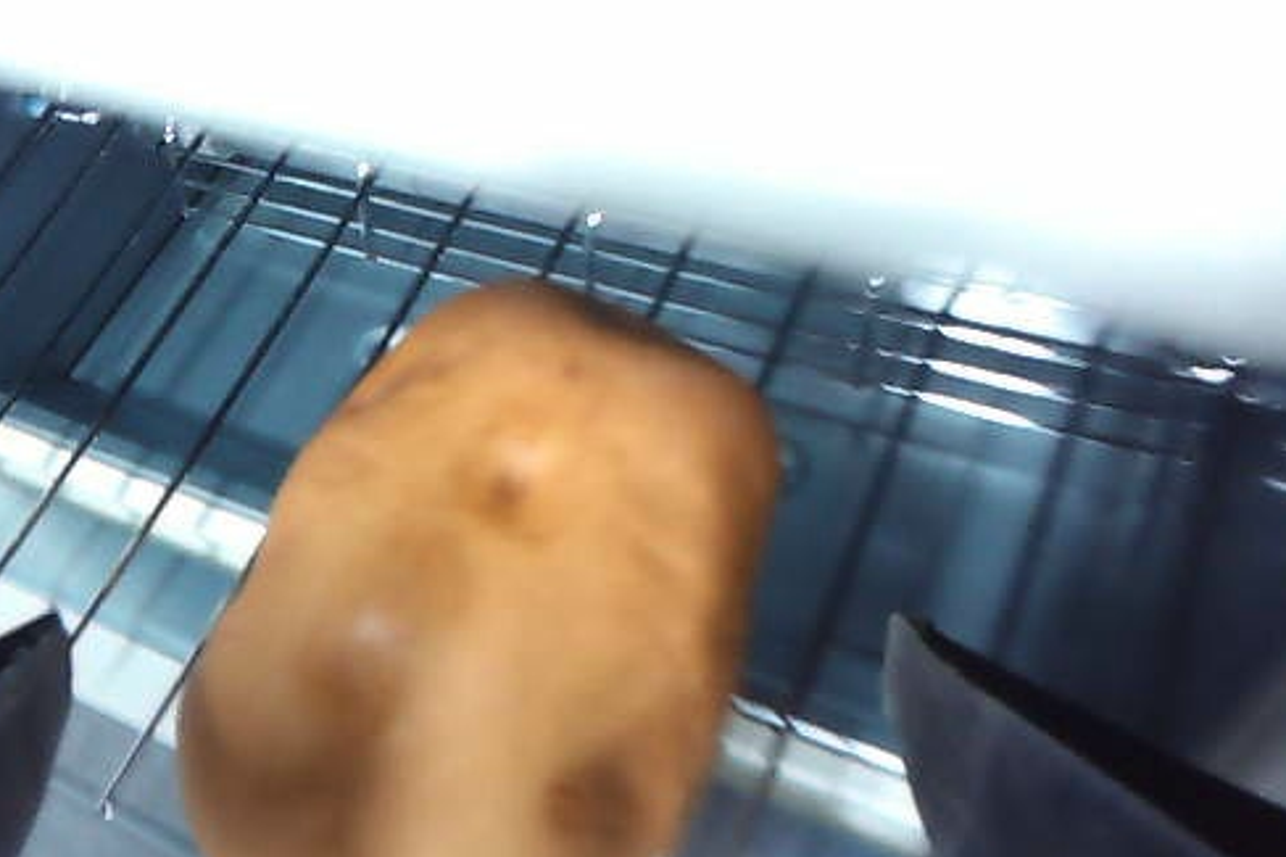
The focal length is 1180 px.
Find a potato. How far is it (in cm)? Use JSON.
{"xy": [480, 631], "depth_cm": 11.7}
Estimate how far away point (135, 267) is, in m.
0.312
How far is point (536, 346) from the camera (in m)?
0.133
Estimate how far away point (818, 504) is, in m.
0.266
